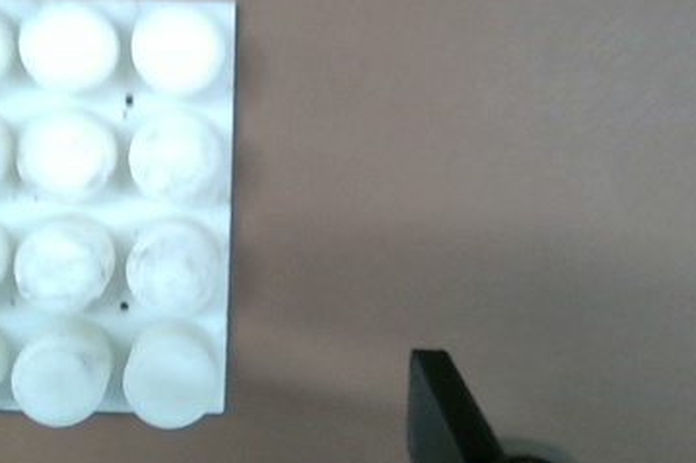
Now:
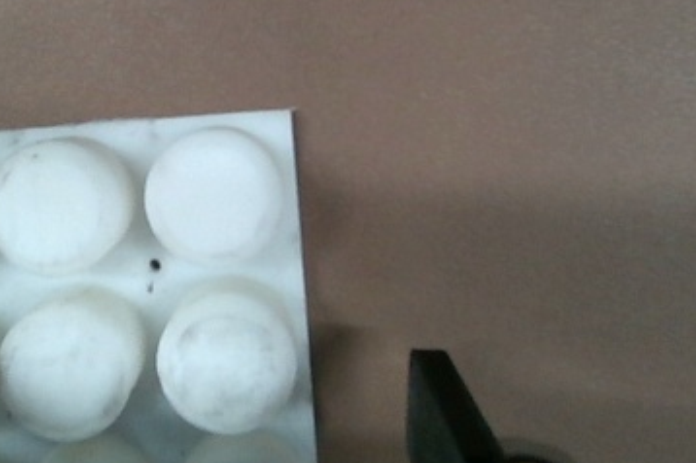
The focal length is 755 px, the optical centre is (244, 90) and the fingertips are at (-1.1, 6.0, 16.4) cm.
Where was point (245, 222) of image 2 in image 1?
[197, 69]
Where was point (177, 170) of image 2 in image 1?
[152, 32]
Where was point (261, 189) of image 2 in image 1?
[209, 51]
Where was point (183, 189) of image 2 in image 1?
[157, 42]
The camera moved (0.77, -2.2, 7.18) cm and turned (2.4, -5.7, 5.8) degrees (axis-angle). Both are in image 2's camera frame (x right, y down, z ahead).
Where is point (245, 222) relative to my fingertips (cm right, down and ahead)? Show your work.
Same point in image 1: (197, 69)
Lens distortion: small
With the camera's turn undone = (197, 69) rotated by (-2.4, 5.7, -5.8) degrees = (272, 102)
Shift in y = 102 - 222 = -120 px
Pixels from centre = 102 - 90 = 12 px
Depth = (focal length * move down - pixels from centre * move ahead) / shift = (755 * (-2.2) - 12 * 7.18) / (-120) = (-1661 - 86.16) / (-120) = -1747.16 / (-120) = 14.6 cm
Right of the camera = (x - centre x) * depth / focal length = (245 - 244) * 14.6 / 755 = 0.0 cm
Down from the camera = (y - centre y) * depth / focal length = (222 - 90) * 14.6 / 755 = 2.6 cm
From the fingertips = (right, down, depth) - fingertips = (0.0, 2.6, 14.6) - (-1.1, 6.0, 16.4) = (1.1, -3.4, -1.8) cm
Between the fingers? no
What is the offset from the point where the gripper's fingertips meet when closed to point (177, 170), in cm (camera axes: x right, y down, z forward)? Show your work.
Same point in image 1: (152, 32)
Lens distortion: small
With the camera's turn undone = (152, 32) rotated by (-2.4, 5.7, -5.8) degrees = (224, 70)
Shift in y = 70 - 170 = -100 px
Pixels from centre = 70 - 90 = -20 px
Depth = (focal length * move down - pixels from centre * move ahead) / shift = (755 * (-2.2) - (-20) * 7.18) / (-100) = (-1661 - (-143.6)) / (-100) = -1517.4 / (-100) = 15.2 cm
Right of the camera = (x - centre x) * depth / focal length = (177 - 244) * 15.2 / 755 = -1.3 cm
Down from the camera = (y - centre y) * depth / focal length = (170 - 90) * 15.2 / 755 = 1.6 cm
From the fingertips = (right, down, depth) - fingertips = (-1.3, 1.6, 15.2) - (-1.1, 6.0, 16.4) = (-0.2, -4.4, -1.2) cm
Between the fingers? no
